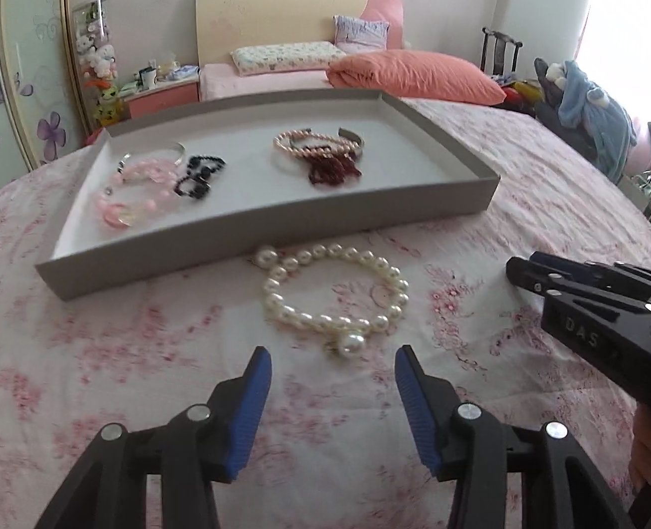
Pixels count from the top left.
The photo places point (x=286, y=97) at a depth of 30.4 centimetres.
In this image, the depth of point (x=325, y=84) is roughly 133.2 centimetres.
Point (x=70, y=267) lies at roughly 13.1 centimetres from the camera.
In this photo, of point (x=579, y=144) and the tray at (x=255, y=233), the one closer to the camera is the tray at (x=255, y=233).
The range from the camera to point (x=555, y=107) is 136.1 centimetres.
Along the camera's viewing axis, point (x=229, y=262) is 17.5 centimetres out.
